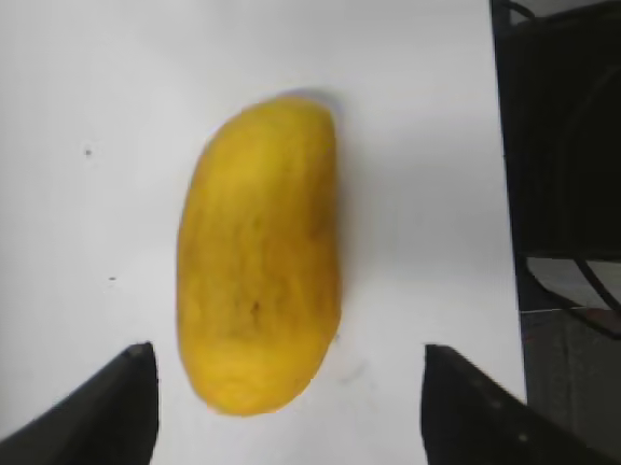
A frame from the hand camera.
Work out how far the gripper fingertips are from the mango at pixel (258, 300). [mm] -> 72mm.
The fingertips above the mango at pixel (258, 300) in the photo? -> No.
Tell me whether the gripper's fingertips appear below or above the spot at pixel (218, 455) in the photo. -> Above.
